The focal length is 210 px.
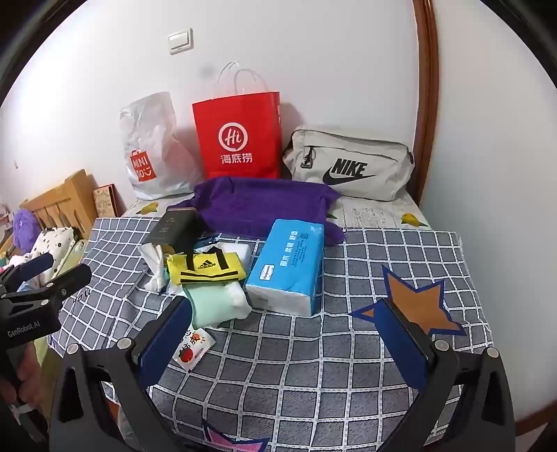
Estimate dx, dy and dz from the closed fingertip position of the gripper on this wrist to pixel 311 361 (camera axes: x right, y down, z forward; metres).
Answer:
(0.033, 0.112, 0.093)

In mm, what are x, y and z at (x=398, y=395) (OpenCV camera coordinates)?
(144, 199, 182)

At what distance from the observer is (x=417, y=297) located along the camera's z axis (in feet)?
0.97

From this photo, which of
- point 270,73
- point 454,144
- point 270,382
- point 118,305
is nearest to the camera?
point 270,382

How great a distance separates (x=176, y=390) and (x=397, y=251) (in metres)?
0.43

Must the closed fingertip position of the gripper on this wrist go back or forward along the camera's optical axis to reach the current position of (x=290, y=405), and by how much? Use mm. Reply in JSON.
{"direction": "forward", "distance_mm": 52}

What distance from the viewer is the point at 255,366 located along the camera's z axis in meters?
0.23

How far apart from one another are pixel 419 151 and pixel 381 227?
40.2cm

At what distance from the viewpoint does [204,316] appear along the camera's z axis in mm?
243

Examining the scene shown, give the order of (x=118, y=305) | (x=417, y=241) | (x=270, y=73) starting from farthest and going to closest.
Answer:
(x=270, y=73) > (x=417, y=241) > (x=118, y=305)

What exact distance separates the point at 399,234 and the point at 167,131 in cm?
63.4

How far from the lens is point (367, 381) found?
8.00 inches

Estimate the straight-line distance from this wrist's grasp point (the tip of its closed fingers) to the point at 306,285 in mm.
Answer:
146

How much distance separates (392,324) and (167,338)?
10.0 cm

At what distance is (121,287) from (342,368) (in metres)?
0.41

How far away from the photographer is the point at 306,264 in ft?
0.96

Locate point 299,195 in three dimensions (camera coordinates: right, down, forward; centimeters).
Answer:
(4.3, -10.7, 55.1)

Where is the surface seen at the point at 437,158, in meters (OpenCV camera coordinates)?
(0.510, -0.258, 0.538)

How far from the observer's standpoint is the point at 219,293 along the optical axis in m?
0.26

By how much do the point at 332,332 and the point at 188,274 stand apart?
0.655 ft

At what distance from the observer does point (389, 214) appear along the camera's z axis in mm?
486

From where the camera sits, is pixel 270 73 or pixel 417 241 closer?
pixel 417 241

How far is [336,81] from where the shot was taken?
52.0 centimetres

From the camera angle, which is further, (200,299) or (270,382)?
(200,299)

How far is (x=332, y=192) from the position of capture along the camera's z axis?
53.1 cm

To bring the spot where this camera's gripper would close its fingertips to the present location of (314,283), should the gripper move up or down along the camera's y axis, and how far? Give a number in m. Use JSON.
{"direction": "down", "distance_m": 0.025}

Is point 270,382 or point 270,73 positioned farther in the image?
point 270,73
